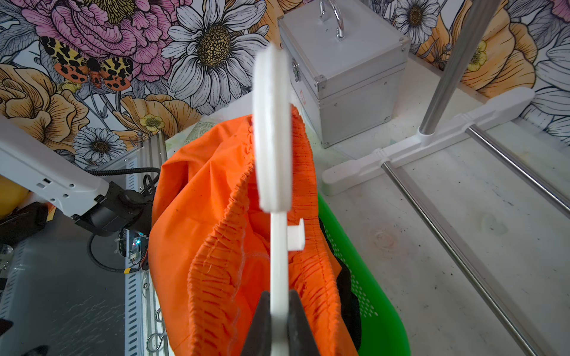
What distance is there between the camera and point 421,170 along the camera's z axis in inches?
14.92

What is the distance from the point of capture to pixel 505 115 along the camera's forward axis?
0.36 meters

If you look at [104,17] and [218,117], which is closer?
[104,17]

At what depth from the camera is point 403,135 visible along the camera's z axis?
0.42 metres

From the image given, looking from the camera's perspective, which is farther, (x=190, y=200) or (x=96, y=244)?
(x=96, y=244)

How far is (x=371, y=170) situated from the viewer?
14.79 inches

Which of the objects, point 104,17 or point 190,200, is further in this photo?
point 104,17

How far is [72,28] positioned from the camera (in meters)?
0.42

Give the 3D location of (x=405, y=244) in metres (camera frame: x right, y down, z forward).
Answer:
(0.210, 0.092, 0.333)

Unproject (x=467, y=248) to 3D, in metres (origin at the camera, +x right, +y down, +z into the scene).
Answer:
(0.291, 0.089, 0.309)

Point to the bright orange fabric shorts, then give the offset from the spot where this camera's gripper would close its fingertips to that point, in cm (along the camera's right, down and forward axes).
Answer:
[200,216], offset (-9.5, -1.7, 14.3)

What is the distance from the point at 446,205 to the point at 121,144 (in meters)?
0.86

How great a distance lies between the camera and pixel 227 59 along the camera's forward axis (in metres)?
0.58

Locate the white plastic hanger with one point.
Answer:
[271, 129]

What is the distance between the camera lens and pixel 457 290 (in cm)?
29.0

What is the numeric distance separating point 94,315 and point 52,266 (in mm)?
230

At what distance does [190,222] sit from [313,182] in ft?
0.54

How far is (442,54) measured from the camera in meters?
0.47

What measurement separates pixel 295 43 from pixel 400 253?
0.41 m
